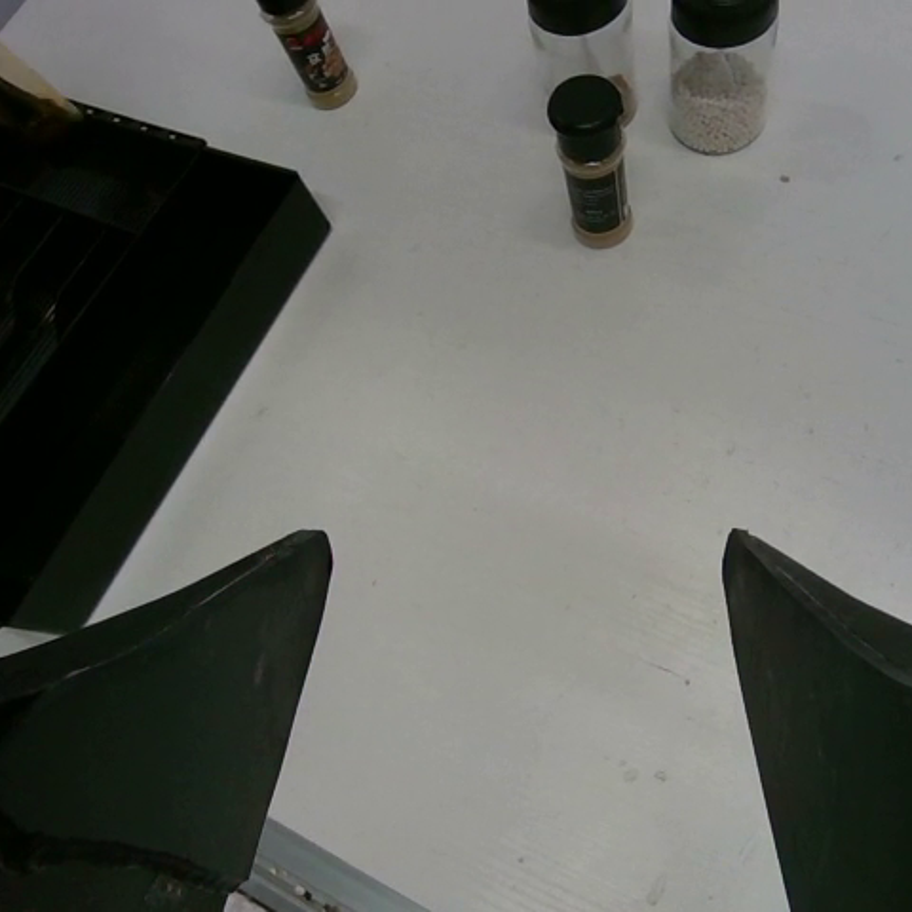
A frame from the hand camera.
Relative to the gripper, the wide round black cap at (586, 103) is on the right.
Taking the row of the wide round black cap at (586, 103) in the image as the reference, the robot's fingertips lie below it.
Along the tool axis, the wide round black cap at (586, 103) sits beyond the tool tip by 32.3 centimeters.
